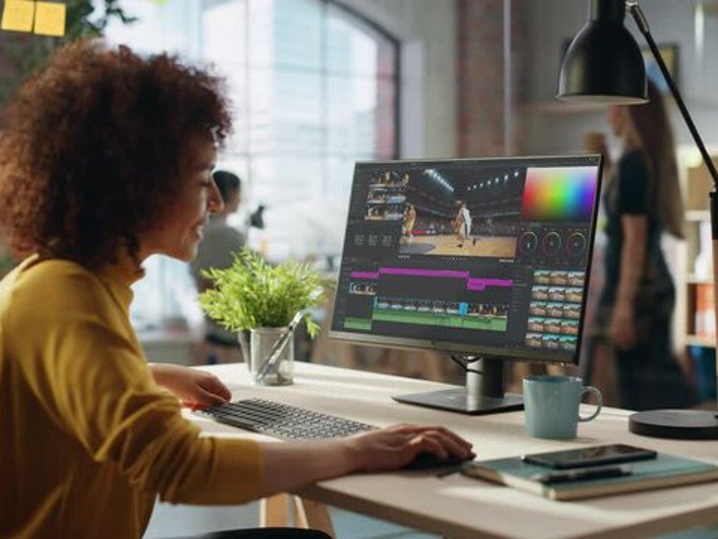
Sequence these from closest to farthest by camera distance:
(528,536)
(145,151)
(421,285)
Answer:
1. (528,536)
2. (145,151)
3. (421,285)

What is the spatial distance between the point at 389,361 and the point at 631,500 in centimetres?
264

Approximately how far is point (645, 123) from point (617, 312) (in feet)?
1.92

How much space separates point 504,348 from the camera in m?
2.22

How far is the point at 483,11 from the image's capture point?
4185 millimetres

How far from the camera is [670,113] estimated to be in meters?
3.70

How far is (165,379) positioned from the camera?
2.34 m

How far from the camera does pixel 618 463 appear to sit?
173 cm

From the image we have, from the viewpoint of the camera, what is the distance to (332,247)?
4.18 metres

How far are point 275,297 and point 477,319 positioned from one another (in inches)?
22.2

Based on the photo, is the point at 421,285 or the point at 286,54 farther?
the point at 286,54

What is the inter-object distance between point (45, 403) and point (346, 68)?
2.70 m

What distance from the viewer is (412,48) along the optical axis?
424 centimetres

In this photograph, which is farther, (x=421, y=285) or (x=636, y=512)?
(x=421, y=285)

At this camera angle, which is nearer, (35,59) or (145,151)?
(145,151)

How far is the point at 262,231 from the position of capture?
4101mm

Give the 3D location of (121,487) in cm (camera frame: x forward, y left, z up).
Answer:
(177, 33, -30)

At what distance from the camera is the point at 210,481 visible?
1582 millimetres

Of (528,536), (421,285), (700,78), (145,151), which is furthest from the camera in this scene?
(700,78)

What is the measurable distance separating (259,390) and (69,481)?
873mm

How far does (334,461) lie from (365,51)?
270 cm

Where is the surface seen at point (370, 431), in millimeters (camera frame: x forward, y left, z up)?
(1823, -16, -231)

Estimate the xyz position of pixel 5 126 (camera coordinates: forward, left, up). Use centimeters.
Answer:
(184, 50, 20)
